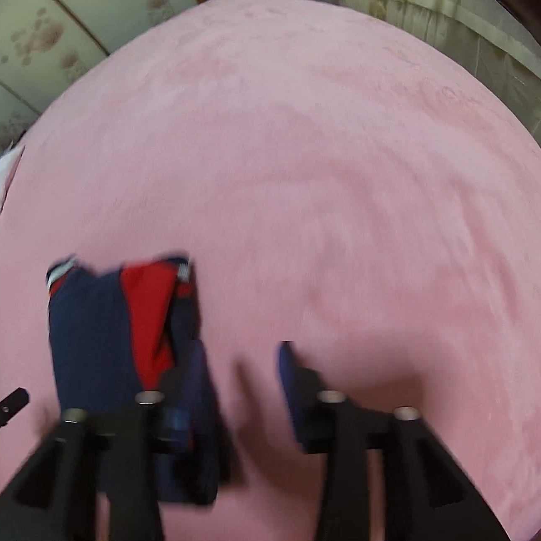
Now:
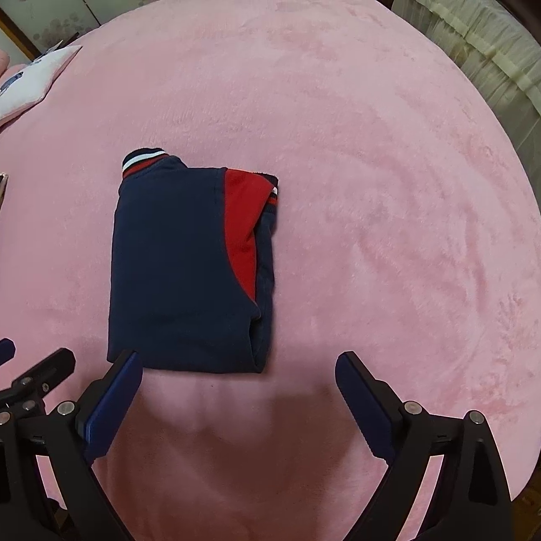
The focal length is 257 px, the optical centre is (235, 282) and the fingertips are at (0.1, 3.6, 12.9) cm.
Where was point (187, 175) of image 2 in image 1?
[90, 290]
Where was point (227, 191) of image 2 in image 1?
[128, 296]
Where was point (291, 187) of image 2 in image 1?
[207, 257]
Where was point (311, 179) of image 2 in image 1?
[229, 236]
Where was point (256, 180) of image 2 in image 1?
[154, 275]
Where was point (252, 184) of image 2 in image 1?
[150, 281]
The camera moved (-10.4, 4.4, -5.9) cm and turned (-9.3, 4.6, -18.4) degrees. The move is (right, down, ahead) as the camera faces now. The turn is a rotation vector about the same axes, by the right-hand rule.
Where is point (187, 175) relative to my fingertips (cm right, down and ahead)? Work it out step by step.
In image 1: (90, 290)
Lens distortion: too large to triangulate
Estimated depth ≈ 26.8 cm
Right of the camera ≈ -5.4 cm
Down from the camera ≈ -12.1 cm
From the fingertips = (right, down, depth) - fingertips = (-5.4, -12.1, 26.8) - (0.1, 3.6, 12.9) = (-5.5, -15.7, 13.9) cm
Is that point where the fingertips would close? no
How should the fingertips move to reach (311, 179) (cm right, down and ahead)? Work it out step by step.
In image 1: (229, 236)
Lens distortion: too large to triangulate
Estimated depth ≈ 30.4 cm
Right of the camera ≈ 10.0 cm
Down from the camera ≈ -13.5 cm
From the fingertips = (right, down, depth) - fingertips = (10.0, -13.5, 30.4) - (0.1, 3.6, 12.9) = (9.9, -17.1, 17.5) cm
Is that point where the fingertips would close? no
